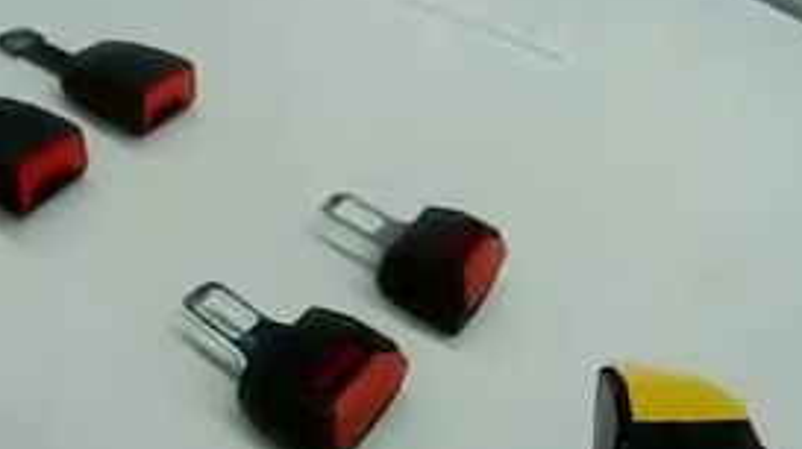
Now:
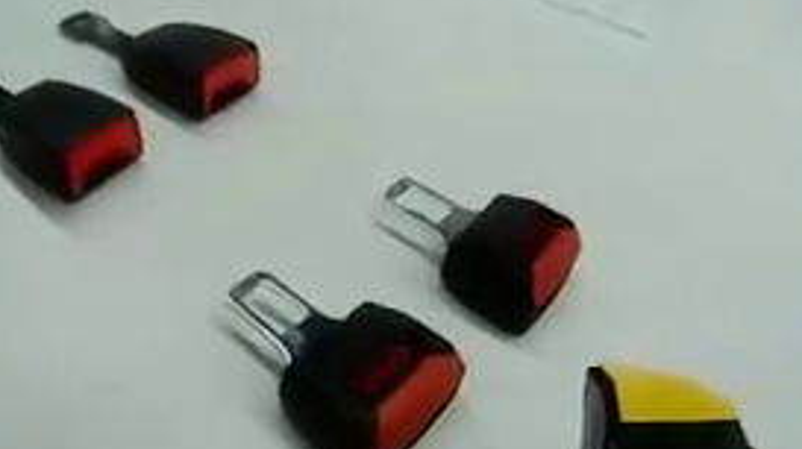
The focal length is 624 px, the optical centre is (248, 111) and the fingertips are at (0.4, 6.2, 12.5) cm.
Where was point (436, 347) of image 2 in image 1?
[382, 347]
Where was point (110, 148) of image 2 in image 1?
[57, 164]
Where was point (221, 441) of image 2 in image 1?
[182, 439]
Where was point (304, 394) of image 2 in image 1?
[263, 393]
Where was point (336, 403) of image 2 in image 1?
[296, 400]
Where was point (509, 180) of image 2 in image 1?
[436, 192]
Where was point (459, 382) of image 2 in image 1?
[402, 379]
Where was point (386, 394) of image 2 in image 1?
[340, 391]
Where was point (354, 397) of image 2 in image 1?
[313, 394]
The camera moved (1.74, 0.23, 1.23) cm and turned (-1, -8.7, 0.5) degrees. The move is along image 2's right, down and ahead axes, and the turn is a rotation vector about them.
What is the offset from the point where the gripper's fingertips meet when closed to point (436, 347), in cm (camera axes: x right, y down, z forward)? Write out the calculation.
In image 1: (382, 347)
Lens distortion: too large to triangulate
Depth ~ 18.3 cm
Right of the camera ~ 6.0 cm
Down from the camera ~ 7.6 cm
From the fingertips = (right, down, depth) - fingertips = (6.0, 7.6, 18.3) - (0.4, 6.2, 12.5) = (5.6, 1.4, 5.8) cm
Between the fingers? no
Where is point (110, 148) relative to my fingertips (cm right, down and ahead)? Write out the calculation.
In image 1: (57, 164)
Lens distortion: too large to triangulate
Depth ~ 28.4 cm
Right of the camera = (x - centre x) * depth / focal length = (110 - 248) * 28.4 / 624 = -6.3 cm
Down from the camera = (y - centre y) * depth / focal length = (148 - 111) * 28.4 / 624 = 1.7 cm
From the fingertips = (right, down, depth) - fingertips = (-6.3, 1.7, 28.4) - (0.4, 6.2, 12.5) = (-6.7, -4.5, 15.9) cm
Between the fingers? no
